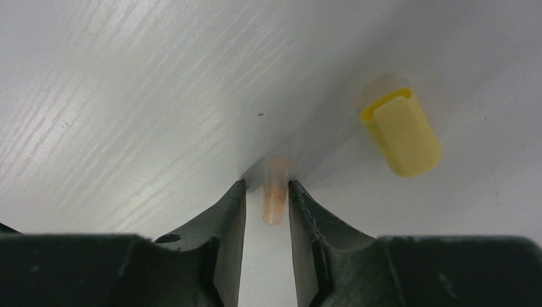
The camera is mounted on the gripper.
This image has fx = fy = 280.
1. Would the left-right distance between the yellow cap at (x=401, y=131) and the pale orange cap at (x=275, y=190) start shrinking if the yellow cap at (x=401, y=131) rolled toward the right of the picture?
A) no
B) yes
A
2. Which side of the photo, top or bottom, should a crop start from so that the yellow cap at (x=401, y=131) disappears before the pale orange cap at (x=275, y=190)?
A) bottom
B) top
B
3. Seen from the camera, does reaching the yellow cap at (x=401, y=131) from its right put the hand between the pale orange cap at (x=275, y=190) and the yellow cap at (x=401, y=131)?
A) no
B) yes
A
